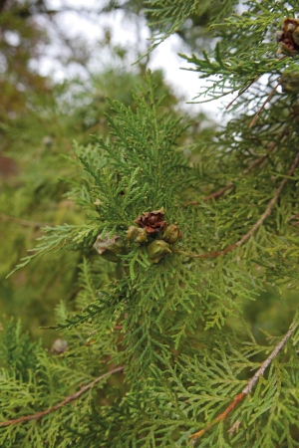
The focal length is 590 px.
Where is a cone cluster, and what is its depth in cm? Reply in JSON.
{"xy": [142, 235], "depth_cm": 30.9}
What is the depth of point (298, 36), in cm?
29.8
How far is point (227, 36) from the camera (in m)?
0.389
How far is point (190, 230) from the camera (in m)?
0.339
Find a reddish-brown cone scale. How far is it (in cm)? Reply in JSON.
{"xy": [151, 221], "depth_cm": 31.3}
